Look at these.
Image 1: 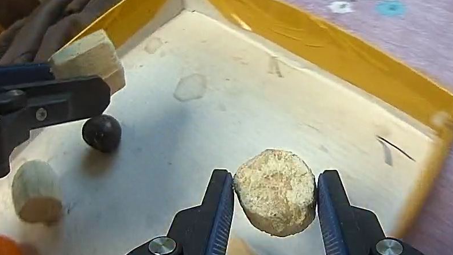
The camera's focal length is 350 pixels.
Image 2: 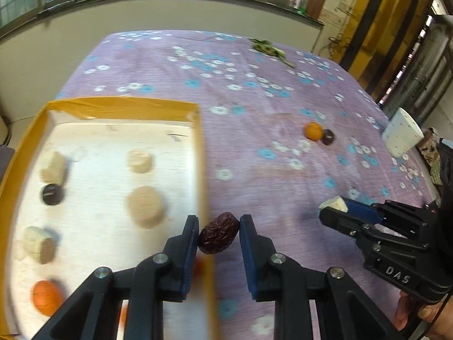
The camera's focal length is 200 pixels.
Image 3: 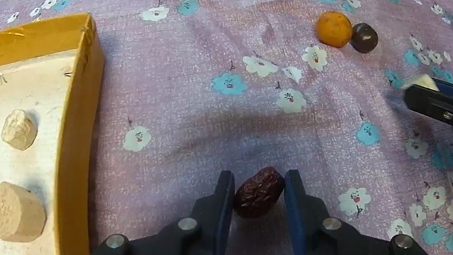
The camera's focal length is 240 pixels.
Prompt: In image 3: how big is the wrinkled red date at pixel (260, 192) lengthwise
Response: approximately 3.0 centimetres

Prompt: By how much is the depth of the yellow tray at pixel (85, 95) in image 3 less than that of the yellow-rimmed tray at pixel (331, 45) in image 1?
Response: 8.7 centimetres

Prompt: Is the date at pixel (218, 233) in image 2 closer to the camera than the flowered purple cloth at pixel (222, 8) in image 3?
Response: yes

